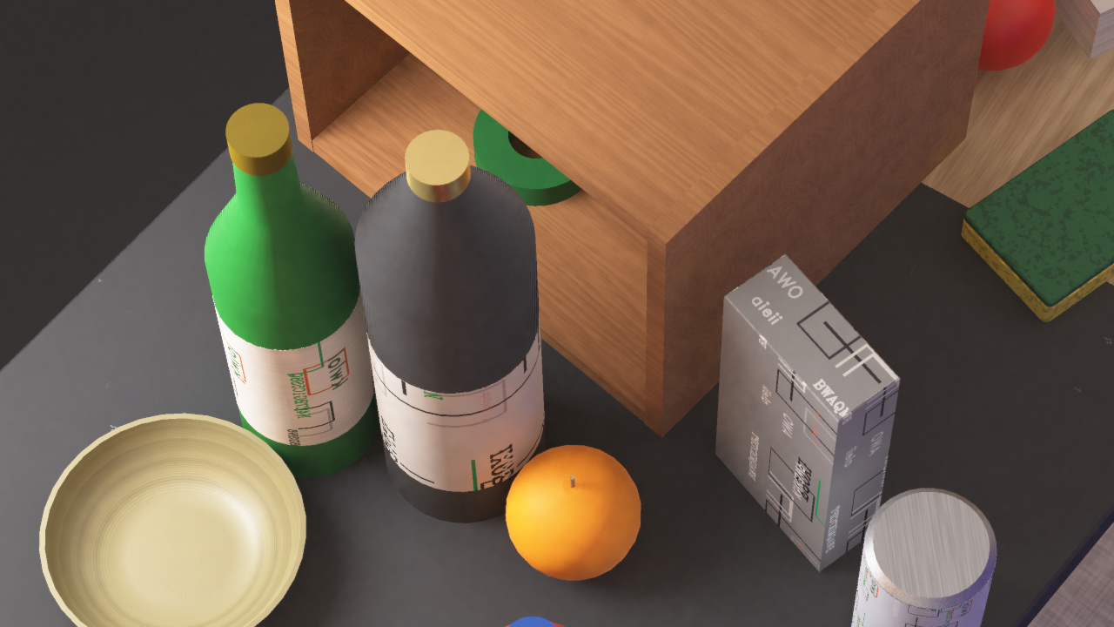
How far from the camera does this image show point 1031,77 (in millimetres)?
1918

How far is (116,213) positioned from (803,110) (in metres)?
0.79

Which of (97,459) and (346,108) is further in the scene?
(346,108)

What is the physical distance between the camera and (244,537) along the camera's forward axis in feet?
5.85

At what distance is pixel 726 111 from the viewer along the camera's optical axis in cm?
165.8

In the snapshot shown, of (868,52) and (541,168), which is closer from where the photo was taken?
(868,52)

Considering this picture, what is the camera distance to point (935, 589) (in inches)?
64.35

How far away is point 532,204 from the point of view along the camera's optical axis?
186.7cm

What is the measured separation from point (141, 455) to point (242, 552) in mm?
77

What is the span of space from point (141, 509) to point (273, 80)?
2.165 feet

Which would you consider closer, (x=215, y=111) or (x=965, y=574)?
(x=965, y=574)

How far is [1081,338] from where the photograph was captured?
1837mm

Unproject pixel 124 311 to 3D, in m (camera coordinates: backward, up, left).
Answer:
(-1.856, 0.001, 0.243)

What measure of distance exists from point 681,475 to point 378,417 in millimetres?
170

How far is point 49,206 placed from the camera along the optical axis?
2.23m

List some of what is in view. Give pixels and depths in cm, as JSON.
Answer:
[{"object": "bowl", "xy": [173, 527], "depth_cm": 178.8}, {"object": "box", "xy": [803, 411], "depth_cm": 164.7}]

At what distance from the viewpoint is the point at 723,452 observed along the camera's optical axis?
1.79 m

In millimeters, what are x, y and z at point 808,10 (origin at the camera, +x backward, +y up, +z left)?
(-1686, 155, -128)
